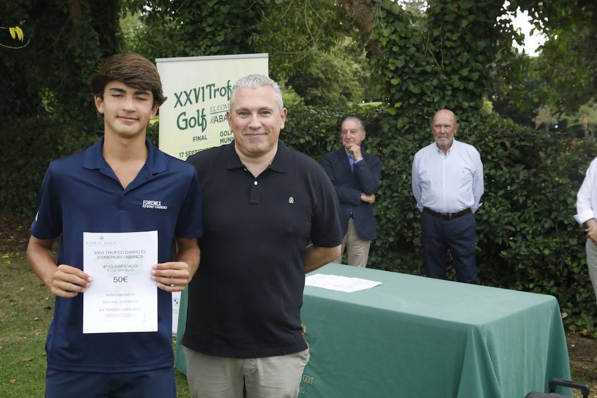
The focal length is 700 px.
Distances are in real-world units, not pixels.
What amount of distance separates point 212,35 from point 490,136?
14.4ft

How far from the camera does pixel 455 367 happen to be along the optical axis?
3.87 meters

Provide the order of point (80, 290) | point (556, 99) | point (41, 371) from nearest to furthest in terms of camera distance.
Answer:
point (80, 290) < point (41, 371) < point (556, 99)

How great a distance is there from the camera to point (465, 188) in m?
6.55

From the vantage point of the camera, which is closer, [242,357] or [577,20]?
[242,357]

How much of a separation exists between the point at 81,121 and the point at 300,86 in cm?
2318

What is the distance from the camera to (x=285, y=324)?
2.83m

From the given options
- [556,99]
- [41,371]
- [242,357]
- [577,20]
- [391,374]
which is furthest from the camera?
[556,99]

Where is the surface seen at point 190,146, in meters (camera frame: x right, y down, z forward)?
(-0.98, -0.47, 6.25)

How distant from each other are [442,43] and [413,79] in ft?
1.69

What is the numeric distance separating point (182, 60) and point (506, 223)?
3676 millimetres

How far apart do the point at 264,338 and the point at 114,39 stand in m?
11.3

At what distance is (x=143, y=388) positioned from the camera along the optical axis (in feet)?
7.99

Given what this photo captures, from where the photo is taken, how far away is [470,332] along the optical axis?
3.76m

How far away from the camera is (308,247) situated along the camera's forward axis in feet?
10.4

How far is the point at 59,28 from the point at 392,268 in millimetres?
7703

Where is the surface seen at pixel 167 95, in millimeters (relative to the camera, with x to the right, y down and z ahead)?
(-1158, -919, 6138)

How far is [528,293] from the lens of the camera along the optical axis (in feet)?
14.9

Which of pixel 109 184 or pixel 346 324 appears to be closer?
pixel 109 184

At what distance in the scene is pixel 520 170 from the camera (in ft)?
23.8

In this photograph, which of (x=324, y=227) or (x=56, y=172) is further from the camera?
(x=324, y=227)

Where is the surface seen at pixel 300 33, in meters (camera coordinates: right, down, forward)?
(0.04, -2.86, 12.10)

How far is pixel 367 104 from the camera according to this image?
394 inches
